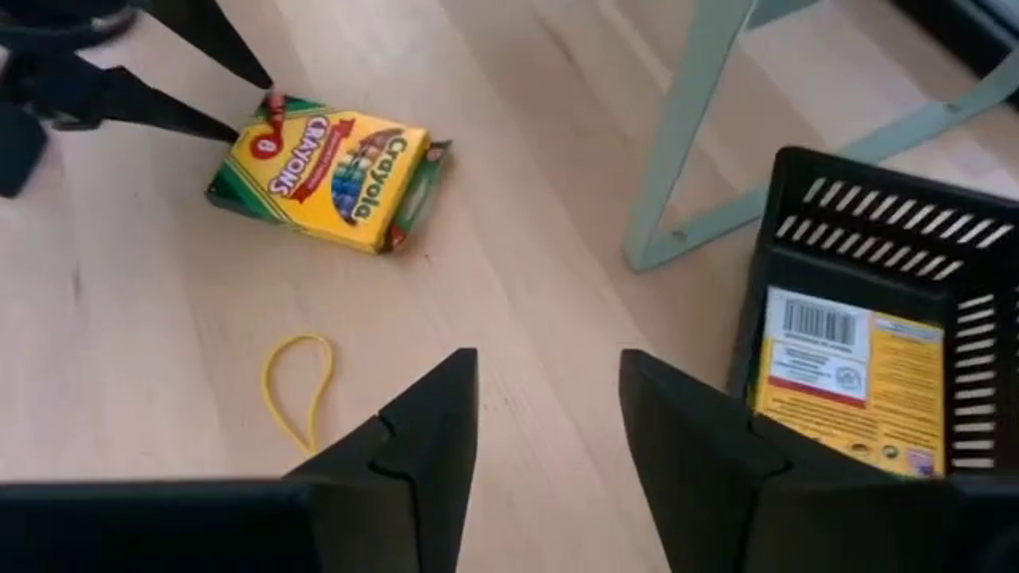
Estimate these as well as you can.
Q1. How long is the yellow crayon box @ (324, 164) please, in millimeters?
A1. 107

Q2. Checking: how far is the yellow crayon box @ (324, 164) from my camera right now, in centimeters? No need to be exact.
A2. 27

